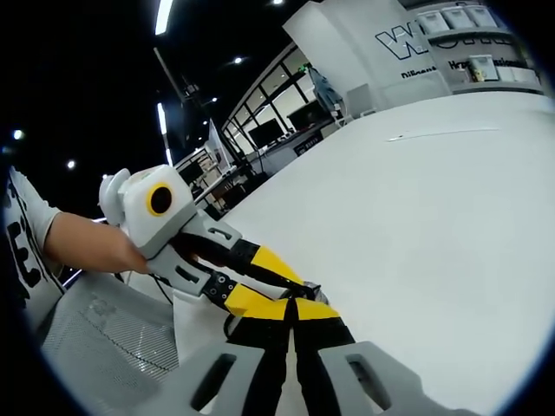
<question>Check if the spot at pixel (x=388, y=185) is closer to camera than the spot at pixel (x=260, y=274). (yes/no)</question>
<answer>No.</answer>
<question>For this image, determine the depth of the spot at pixel (x=291, y=272).</question>
<answer>14.7 cm.</answer>
<question>Measure the straight-line distance from the spot at pixel (x=300, y=272) to the spot at pixel (x=260, y=274).</question>
<answer>5.8 cm.</answer>
<question>Which of the spot at pixel (x=414, y=264) or the spot at pixel (x=300, y=272) is the shorter distance from the camera?</question>
<answer>The spot at pixel (x=414, y=264).</answer>
